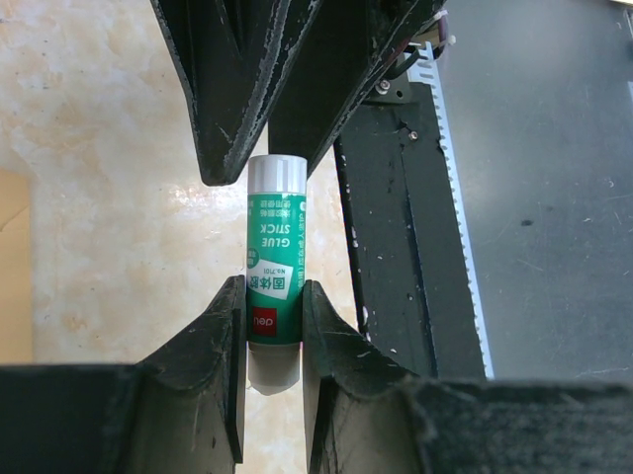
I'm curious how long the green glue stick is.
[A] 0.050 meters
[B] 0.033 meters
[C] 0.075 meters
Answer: [C]
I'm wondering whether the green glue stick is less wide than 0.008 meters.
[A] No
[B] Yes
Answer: [A]
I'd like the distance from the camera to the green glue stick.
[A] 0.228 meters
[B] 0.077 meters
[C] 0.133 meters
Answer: [C]
